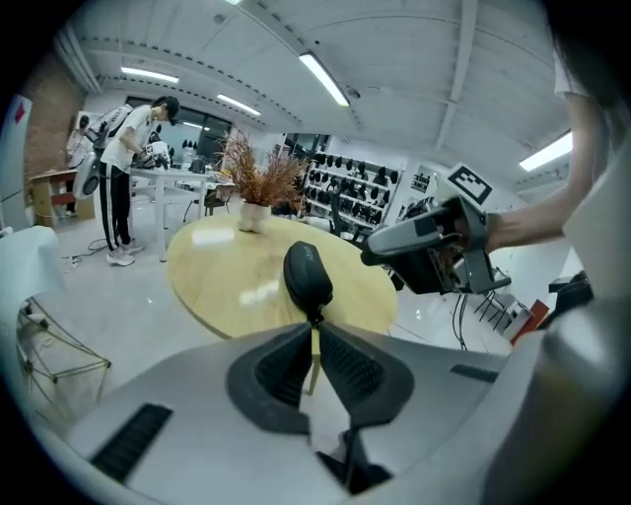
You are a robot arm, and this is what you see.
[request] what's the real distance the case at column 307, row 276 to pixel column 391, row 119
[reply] About 359.9 cm apart.
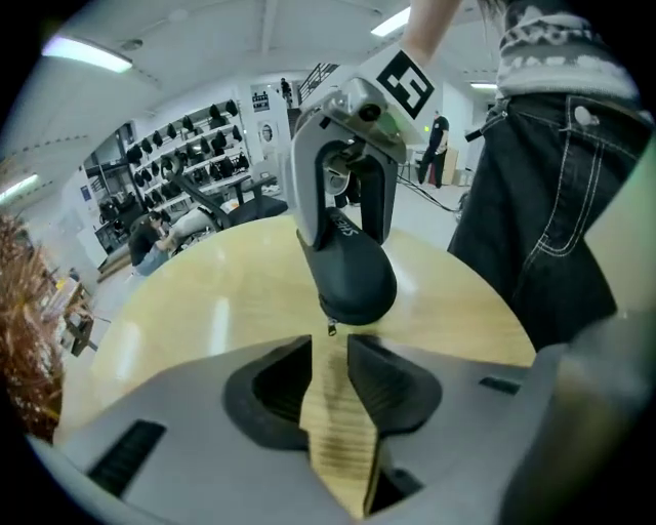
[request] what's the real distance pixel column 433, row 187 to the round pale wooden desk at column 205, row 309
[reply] About 398.6 cm apart.
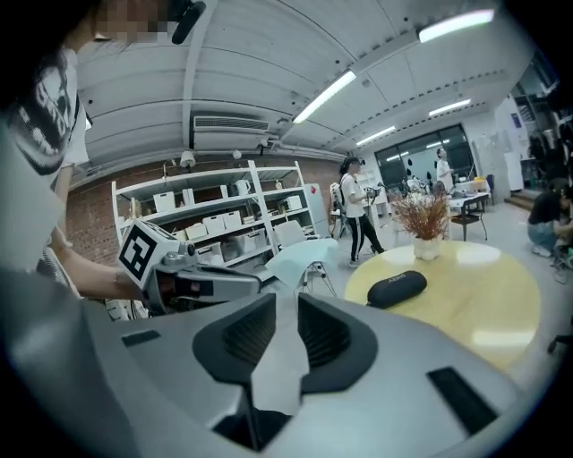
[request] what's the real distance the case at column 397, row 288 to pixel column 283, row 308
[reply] About 150.8 cm apart.
